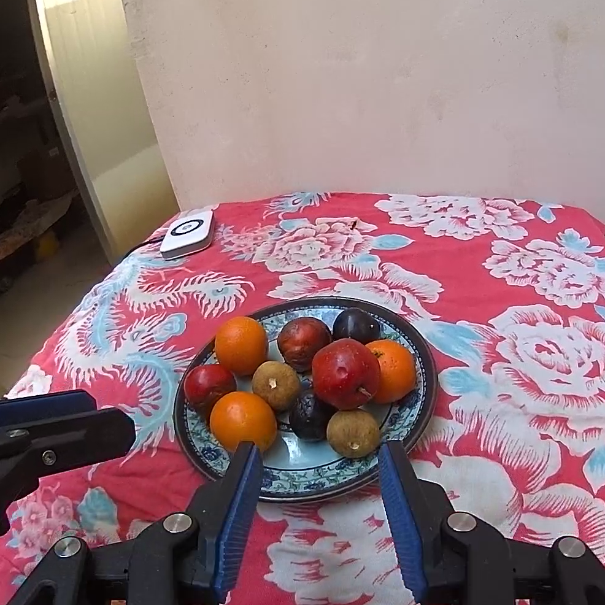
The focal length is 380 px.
Do you think the bruised red fruit @ <343, 369> is too wide for the gripper fingers if they open to 1.3 centimeters? Write 1 for yes and 0 for no.
Answer:
1
Judging by the image, which way, down or up, should the blue patterned plate @ <299, 469> go to reach the bruised red fruit @ <343, 369>?
Answer:
Up
if the fingers only open to 4 centimeters, is the brown kiwi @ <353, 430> too wide for them? Write 1 for yes and 0 for no.
Answer:
0
what's the camera-frame offset from the bruised red fruit @ <343, 369> to the brown kiwi @ <353, 430> (left/right, up/down, forward/back)? A rough figure will do.
Answer:
Right by 0 centimeters; down by 3 centimeters; forward by 0 centimeters
